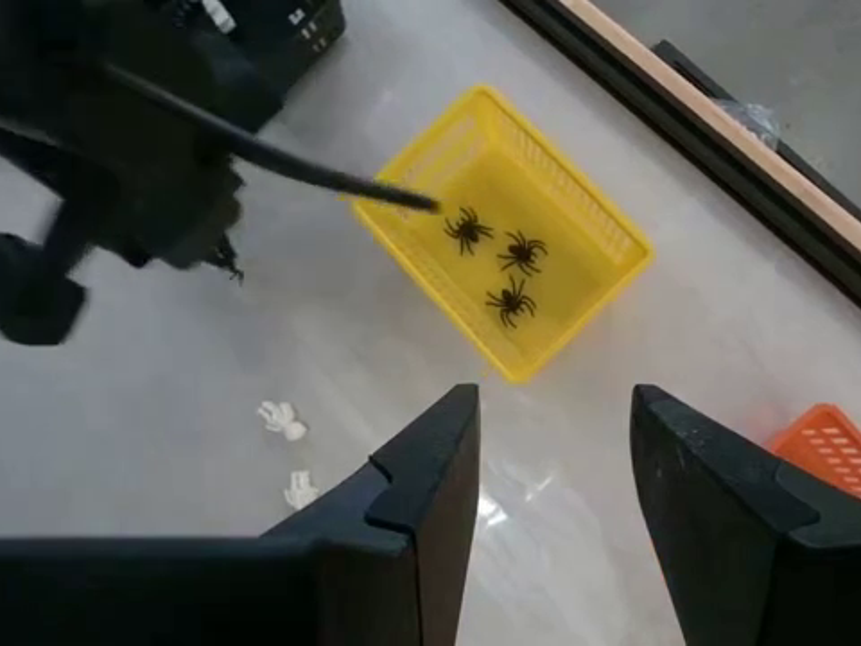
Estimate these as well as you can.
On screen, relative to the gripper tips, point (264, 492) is lower.
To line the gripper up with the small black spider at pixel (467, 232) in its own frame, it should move 4 cm left and 3 cm down.
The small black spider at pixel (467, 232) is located 30 cm from the end effector's fingertips.
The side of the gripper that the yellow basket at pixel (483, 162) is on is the left.
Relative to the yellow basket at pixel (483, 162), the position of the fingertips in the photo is lower.
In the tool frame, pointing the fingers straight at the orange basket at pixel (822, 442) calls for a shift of 17 cm right and 13 cm down.
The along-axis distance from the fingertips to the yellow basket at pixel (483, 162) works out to 32 cm.
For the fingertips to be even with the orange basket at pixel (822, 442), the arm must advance 20 cm.
